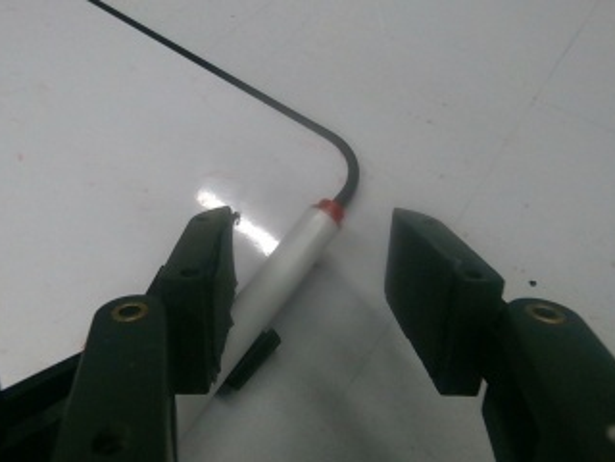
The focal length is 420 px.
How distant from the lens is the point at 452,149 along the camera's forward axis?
15.0cm

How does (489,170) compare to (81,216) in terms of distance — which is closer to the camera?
(81,216)

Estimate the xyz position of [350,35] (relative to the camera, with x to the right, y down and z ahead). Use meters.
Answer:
(0.018, -0.085, 0.182)

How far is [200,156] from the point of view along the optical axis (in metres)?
0.138

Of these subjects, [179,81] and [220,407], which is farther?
[179,81]

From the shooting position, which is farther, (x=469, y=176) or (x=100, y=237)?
(x=469, y=176)

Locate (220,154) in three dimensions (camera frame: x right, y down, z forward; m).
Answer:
(-0.030, -0.026, 0.139)

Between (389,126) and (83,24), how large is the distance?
14.0 centimetres

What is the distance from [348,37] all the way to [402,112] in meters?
0.049

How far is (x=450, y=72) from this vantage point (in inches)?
6.78

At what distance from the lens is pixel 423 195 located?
0.139 meters

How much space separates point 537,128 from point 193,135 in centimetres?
12.4

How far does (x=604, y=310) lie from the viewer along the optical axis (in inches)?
4.77

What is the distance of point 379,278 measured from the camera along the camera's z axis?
122 millimetres

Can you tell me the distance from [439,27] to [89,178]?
15.8cm

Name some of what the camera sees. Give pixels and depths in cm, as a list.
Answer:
- red-tipped marker (285, 264): 11.7 cm

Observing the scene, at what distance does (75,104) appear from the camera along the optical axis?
149mm

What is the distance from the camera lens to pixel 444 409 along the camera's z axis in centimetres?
10.5
